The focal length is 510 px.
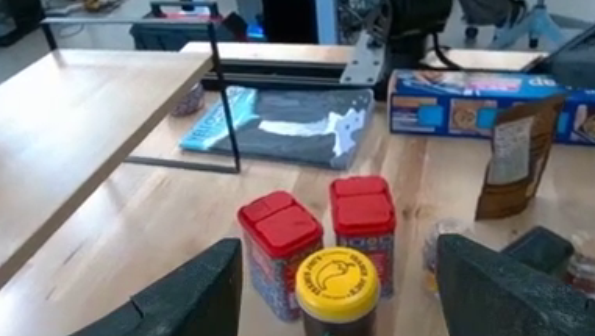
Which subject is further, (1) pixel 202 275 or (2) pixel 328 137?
(2) pixel 328 137

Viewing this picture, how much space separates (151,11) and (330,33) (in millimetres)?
843

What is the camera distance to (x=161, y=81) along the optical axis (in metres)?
0.46

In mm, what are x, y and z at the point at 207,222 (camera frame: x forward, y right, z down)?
(520, -94, 56)

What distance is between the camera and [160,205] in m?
0.55

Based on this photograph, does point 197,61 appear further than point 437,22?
No

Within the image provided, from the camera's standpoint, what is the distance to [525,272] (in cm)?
8.5

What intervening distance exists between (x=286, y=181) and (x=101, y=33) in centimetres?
336.6

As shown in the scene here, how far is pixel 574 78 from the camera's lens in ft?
1.07

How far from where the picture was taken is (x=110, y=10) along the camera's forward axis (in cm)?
371.8

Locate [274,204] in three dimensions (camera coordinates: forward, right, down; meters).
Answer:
(0.403, -0.019, 0.029)

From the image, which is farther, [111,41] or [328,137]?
[111,41]

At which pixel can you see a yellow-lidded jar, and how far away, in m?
[338, 325], 0.292 m

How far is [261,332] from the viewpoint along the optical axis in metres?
0.40

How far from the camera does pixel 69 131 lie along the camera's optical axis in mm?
399

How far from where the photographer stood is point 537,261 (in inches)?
13.03

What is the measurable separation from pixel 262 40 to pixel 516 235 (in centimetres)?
227.8

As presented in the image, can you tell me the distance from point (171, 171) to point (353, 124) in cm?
23.0
